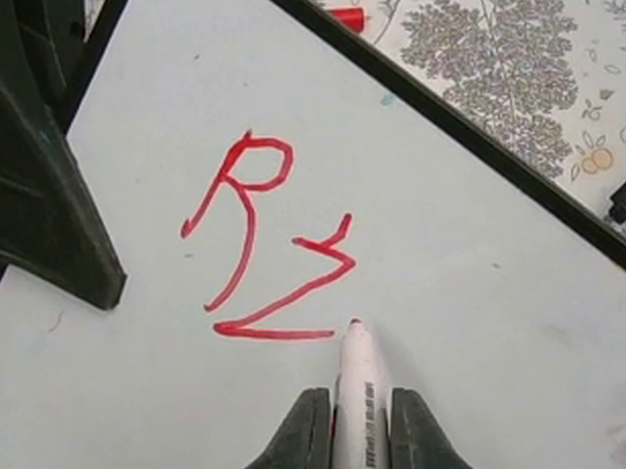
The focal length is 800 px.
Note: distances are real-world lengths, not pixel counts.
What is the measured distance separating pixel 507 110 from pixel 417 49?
5.7cm

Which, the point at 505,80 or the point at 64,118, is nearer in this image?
the point at 64,118

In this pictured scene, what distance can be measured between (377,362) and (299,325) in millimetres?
56

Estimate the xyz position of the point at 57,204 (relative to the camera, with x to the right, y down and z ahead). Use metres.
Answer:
(-0.072, -0.008, 0.233)

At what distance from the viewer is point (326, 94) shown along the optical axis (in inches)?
8.06

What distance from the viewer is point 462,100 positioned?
0.40 metres

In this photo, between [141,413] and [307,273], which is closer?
[307,273]

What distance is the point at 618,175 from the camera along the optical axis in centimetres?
36.9

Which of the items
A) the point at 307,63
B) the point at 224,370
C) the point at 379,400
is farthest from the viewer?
the point at 224,370

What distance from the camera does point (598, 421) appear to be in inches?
7.47

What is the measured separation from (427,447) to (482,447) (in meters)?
0.10

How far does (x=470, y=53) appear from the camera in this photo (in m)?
0.41

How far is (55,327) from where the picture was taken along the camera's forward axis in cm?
25.4

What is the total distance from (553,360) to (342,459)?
0.09 meters

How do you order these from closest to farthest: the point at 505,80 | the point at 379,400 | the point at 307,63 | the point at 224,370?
1. the point at 379,400
2. the point at 307,63
3. the point at 224,370
4. the point at 505,80

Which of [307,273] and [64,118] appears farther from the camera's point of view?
[64,118]

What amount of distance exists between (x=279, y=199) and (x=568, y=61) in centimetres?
24.3

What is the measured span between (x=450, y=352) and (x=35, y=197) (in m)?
0.12

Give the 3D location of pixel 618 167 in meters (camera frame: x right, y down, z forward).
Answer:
(0.144, -0.032, 0.371)

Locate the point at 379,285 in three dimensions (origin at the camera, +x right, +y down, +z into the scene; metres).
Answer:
(0.017, 0.013, 0.206)

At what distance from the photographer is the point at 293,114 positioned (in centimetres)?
20.9

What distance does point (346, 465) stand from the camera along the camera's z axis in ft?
0.39

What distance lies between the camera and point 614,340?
0.612 ft
